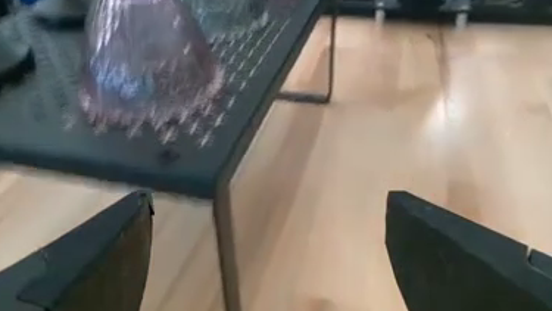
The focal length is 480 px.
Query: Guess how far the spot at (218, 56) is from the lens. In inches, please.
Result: Around 9.8 in
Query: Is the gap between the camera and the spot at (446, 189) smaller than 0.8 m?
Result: Yep
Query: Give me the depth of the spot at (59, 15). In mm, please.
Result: Around 300 mm
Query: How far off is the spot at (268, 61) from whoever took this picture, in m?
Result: Around 0.245 m
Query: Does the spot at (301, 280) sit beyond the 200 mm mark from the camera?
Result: Yep
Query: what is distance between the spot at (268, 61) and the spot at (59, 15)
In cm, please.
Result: Around 15.7 cm
